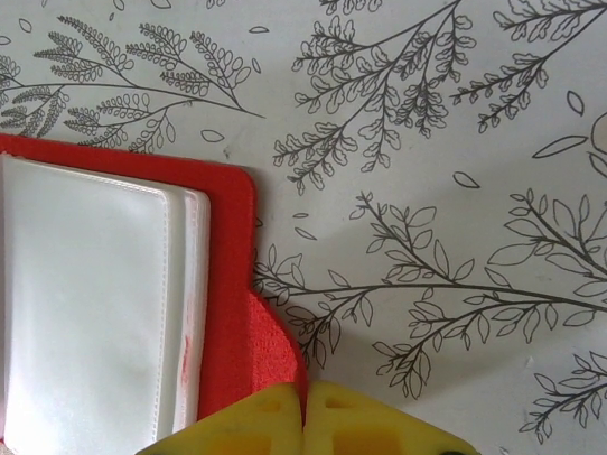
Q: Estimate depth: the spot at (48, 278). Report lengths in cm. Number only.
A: 12.6
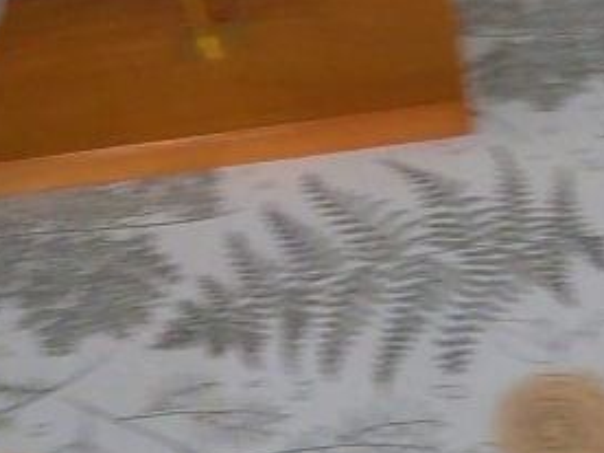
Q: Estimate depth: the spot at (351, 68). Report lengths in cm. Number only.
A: 34.2
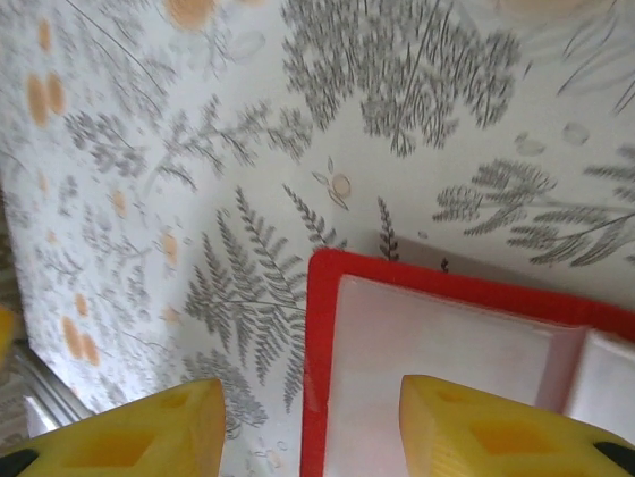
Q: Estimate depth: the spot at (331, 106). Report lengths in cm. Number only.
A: 14.9
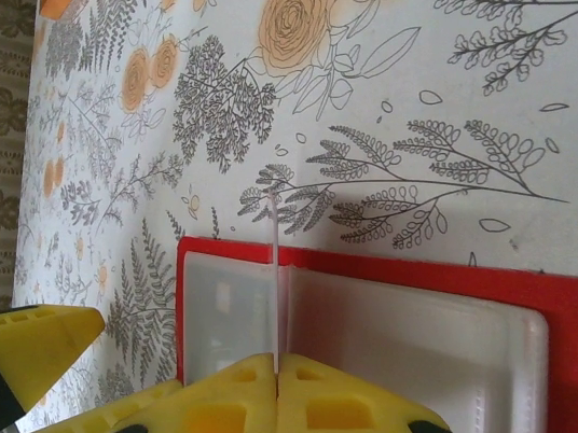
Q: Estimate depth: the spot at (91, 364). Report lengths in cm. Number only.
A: 28.5
